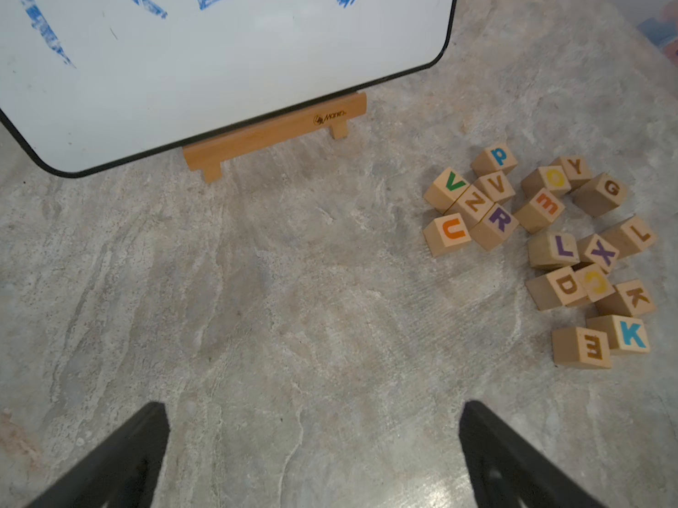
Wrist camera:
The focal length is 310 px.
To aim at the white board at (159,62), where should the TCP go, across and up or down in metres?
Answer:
left by 0.126 metres / up by 0.095 metres
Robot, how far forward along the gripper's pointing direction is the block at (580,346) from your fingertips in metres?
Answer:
0.142 metres
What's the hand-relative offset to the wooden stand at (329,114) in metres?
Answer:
right by 0.014 metres / up by 0.053 metres / forward by 0.271 metres
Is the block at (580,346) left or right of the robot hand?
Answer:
right
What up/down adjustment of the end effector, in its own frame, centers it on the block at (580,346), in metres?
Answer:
down by 0.117 metres
